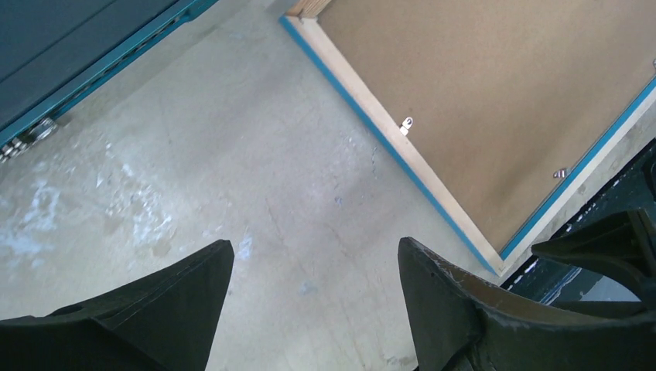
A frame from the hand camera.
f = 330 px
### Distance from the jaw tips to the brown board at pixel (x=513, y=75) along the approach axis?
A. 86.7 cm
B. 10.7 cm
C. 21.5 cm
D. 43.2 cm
C.

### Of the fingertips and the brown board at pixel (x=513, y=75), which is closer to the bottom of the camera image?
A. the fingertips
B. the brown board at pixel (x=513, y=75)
A.

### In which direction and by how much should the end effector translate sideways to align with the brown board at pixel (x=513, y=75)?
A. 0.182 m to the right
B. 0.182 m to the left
A.

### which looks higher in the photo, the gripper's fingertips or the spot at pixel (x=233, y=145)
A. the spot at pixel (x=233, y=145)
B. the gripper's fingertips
A.

